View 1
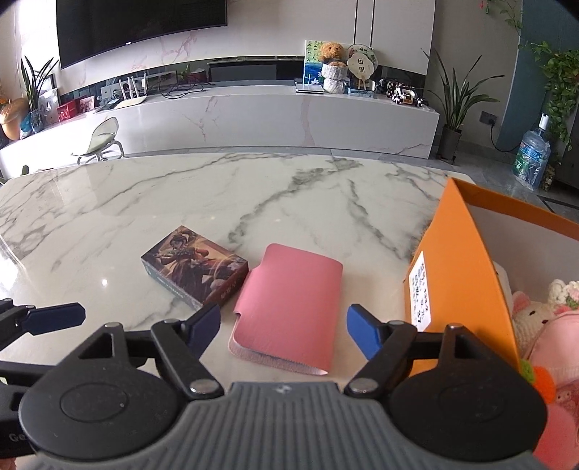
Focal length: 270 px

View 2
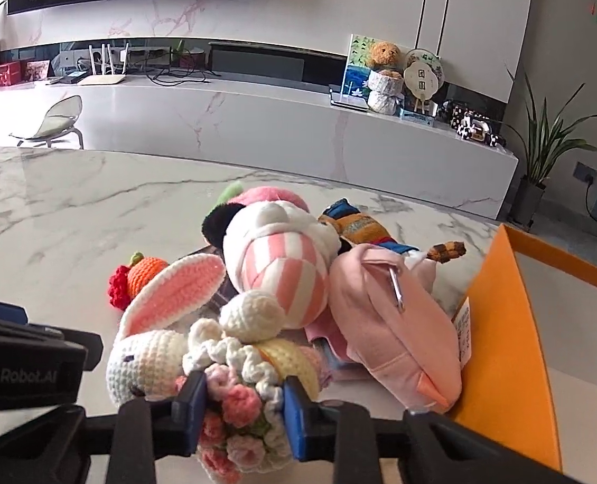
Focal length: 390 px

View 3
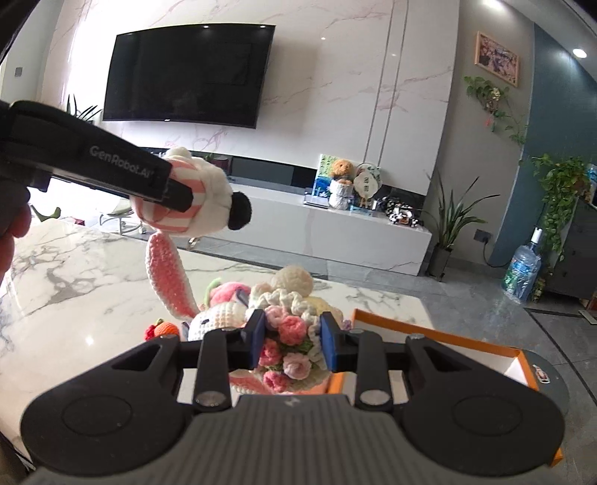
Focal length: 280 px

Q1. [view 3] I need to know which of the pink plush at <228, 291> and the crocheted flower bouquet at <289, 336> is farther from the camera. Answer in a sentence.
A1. Out of the pink plush at <228, 291> and the crocheted flower bouquet at <289, 336>, the one further from the camera is the pink plush.

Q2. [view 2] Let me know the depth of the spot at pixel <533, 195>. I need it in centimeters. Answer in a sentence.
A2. The camera sees the spot at pixel <533, 195> at a depth of 154.1 cm.

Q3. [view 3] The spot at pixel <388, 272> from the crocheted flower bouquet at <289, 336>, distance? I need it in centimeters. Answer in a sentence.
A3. A string stretched from the spot at pixel <388, 272> to the crocheted flower bouquet at <289, 336> would measure 168.4 cm.

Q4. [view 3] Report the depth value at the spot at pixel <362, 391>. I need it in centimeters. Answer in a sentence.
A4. The photo places the spot at pixel <362, 391> at a depth of 6.0 cm.

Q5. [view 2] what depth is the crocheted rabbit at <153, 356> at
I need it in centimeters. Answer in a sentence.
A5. Seen from the camera, the crocheted rabbit at <153, 356> lies at a depth of 14.4 cm.

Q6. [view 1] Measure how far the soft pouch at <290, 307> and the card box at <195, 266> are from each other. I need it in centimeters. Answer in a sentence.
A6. The actual distance between the soft pouch at <290, 307> and the card box at <195, 266> is close to 8.6 cm.

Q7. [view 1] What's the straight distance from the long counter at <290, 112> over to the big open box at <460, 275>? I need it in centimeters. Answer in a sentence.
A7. The 3D distance between the long counter at <290, 112> and the big open box at <460, 275> comes to 134.3 cm.

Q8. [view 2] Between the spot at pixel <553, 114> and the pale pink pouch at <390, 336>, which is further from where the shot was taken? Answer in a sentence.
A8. Comparing how far the pale pink pouch at <390, 336> and the spot at pixel <553, 114> are from the camera, the farther is the spot at pixel <553, 114>.

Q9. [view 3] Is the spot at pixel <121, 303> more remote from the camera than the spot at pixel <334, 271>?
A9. No

